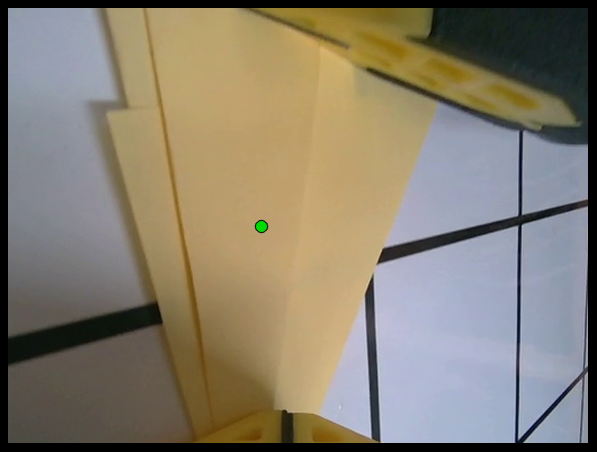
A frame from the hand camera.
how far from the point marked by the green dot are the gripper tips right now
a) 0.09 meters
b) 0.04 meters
b) 0.04 meters
